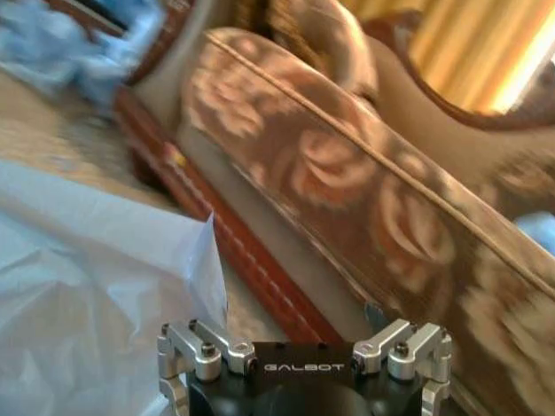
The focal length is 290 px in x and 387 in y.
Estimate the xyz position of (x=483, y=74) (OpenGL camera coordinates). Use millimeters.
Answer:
(1225, 592, -1702)

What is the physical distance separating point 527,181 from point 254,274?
88.6 centimetres

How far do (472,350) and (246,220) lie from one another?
47.4cm

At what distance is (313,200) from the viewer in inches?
20.82

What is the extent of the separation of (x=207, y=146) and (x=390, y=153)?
1.433 feet

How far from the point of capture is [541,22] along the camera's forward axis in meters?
1.562

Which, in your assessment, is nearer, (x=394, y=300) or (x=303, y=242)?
(x=394, y=300)

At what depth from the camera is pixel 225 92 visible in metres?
0.612

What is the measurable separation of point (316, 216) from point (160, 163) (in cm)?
48.8

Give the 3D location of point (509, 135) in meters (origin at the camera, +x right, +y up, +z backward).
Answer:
(0.967, 0.227, -1.191)

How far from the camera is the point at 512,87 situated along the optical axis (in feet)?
5.379

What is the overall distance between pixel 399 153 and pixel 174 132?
576 mm

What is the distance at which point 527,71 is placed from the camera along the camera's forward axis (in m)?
1.608

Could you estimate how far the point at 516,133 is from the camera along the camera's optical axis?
1187 millimetres

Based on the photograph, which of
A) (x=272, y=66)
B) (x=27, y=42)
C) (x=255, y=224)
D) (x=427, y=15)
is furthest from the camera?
(x=427, y=15)

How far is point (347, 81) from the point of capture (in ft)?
2.773

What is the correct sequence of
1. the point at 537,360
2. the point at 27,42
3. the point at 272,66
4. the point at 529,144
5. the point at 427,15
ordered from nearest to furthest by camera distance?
the point at 537,360
the point at 272,66
the point at 27,42
the point at 529,144
the point at 427,15

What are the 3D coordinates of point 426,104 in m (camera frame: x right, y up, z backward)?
(0.658, 0.344, -1.273)

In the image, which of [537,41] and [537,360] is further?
[537,41]

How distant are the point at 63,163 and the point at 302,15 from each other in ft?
2.188

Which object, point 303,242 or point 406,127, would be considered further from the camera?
point 406,127

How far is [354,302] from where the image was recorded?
567 mm

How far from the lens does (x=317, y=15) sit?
71.5 centimetres
